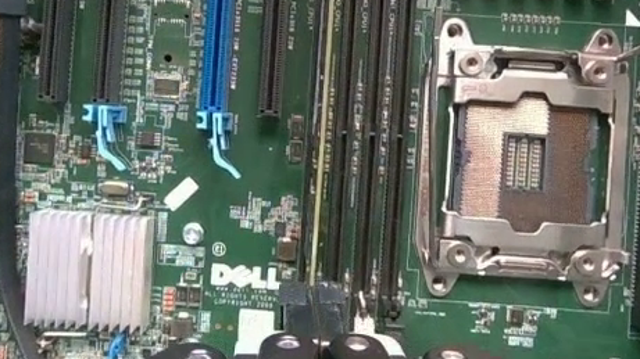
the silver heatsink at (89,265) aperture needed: 4.5 cm
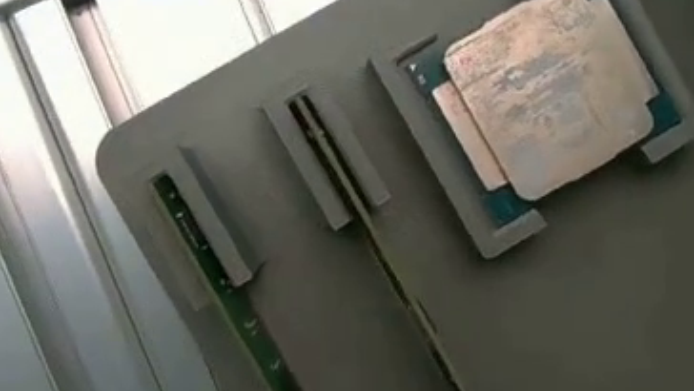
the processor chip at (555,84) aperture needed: 4.4 cm
